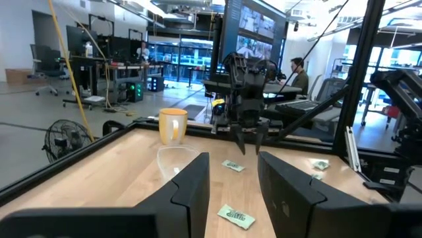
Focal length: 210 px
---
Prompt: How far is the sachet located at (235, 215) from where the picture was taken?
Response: 37.5 cm

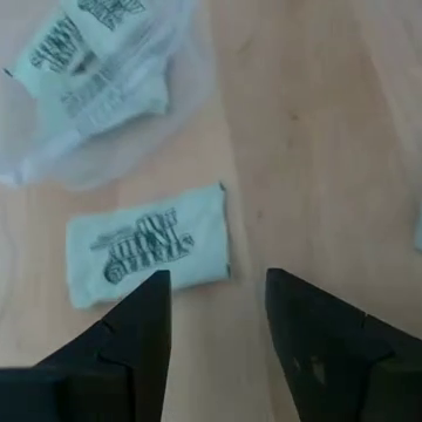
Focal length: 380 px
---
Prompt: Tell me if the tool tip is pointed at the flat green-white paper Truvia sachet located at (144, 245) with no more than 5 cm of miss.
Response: yes

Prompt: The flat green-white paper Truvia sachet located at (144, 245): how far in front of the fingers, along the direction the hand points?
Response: 2.1 cm

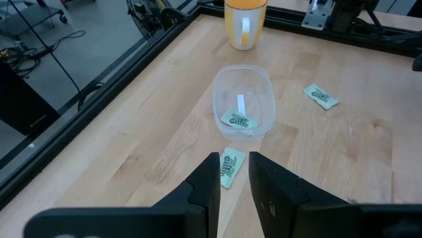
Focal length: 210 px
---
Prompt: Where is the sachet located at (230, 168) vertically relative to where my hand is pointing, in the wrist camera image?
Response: down 12.0 cm

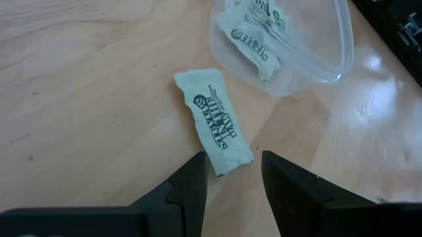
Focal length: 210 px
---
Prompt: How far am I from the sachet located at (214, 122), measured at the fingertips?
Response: 2.1 cm

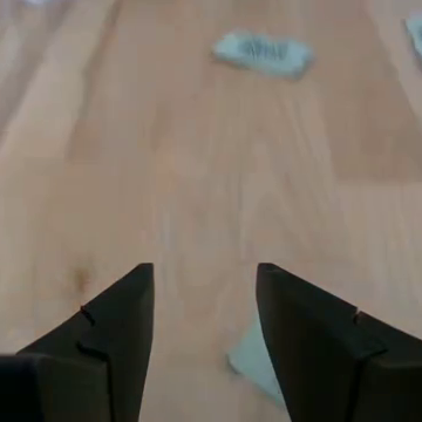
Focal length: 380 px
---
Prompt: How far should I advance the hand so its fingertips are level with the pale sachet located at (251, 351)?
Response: 1.7 cm

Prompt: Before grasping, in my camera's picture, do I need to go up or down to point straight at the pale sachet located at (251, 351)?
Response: down

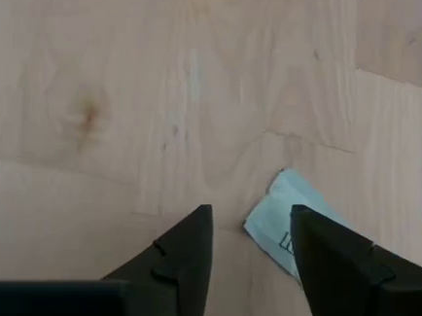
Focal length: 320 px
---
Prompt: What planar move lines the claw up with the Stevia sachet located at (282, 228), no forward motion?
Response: right 1.4 cm; down 1.3 cm

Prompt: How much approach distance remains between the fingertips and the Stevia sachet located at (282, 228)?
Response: 1.2 cm

